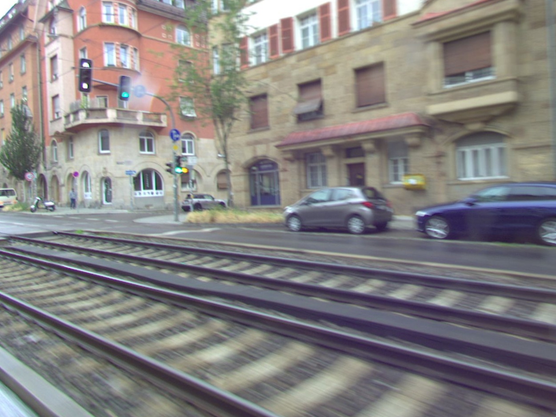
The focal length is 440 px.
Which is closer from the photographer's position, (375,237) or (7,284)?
(7,284)

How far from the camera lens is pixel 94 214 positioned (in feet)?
114

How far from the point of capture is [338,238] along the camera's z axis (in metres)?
13.6

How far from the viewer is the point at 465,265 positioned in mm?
8226

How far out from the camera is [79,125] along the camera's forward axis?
36.3 meters

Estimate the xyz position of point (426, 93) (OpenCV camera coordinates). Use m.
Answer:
(5.65, -4.23, 16.31)

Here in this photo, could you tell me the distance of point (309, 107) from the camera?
66.6ft

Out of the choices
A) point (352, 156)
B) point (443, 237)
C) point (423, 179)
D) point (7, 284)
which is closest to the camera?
point (7, 284)

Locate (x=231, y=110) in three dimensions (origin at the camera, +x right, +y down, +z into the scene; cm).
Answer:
(-202, -423, 1960)

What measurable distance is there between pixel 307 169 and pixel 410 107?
6081mm

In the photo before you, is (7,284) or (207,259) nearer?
(7,284)

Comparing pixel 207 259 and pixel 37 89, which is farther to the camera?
pixel 37 89

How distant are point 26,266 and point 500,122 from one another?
14372 millimetres

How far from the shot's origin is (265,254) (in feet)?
33.9

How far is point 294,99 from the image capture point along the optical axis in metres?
21.1

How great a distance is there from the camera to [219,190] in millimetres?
44825

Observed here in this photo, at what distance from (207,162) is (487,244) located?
35571 mm

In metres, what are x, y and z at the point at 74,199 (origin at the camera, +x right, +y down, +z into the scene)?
(-16.83, -0.73, 37.96)

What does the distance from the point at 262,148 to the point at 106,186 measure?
20167mm

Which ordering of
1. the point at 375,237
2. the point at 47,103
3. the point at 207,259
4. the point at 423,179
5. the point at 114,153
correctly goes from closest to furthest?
1. the point at 207,259
2. the point at 375,237
3. the point at 423,179
4. the point at 114,153
5. the point at 47,103

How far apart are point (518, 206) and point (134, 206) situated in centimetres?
3334

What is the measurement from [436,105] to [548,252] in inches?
296

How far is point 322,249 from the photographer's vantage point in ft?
35.9
